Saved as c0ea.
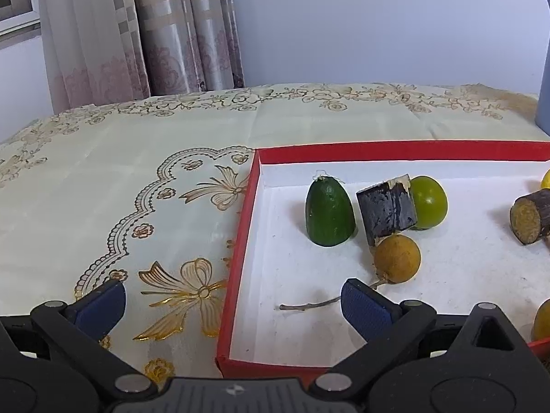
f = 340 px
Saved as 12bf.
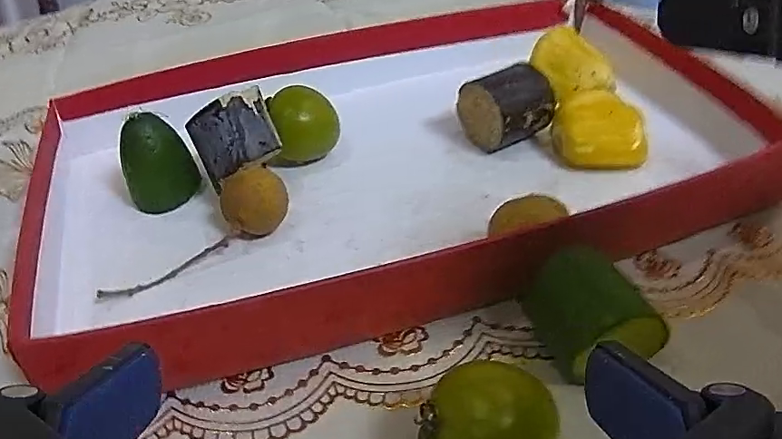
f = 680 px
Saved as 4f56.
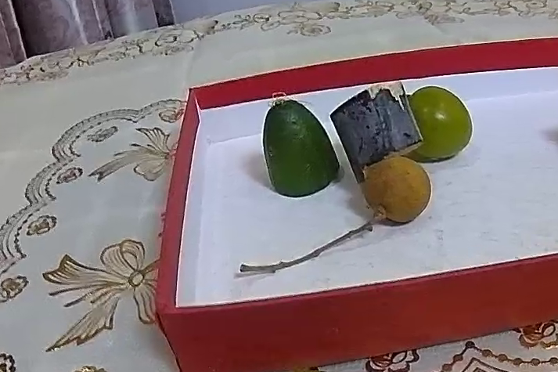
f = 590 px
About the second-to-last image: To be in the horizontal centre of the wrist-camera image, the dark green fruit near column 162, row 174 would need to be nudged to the right.
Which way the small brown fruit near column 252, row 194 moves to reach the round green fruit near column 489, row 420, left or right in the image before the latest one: right.
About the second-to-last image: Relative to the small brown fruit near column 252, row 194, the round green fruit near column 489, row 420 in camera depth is closer.
